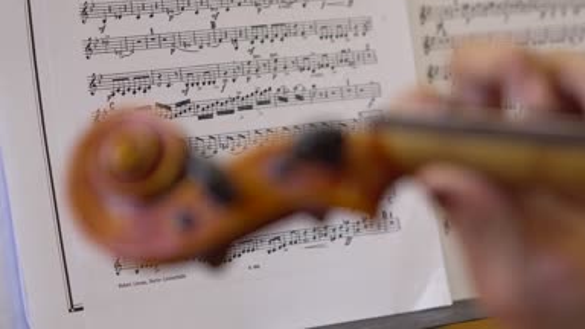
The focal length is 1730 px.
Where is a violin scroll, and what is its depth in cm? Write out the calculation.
Pixel: (206, 194)
Endpoints: (72, 194), (398, 175)
Apparent span = √((398 − 72)² + (194 − 175)²) = 327 px
Actual span ≈ 10.5 cm
Distance = focal length × actual span / apparent span = 1730 × 10.5 / 327 = 55.6 cm
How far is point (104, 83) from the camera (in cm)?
80.0
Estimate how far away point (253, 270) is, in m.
0.81
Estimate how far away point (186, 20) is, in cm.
81.9
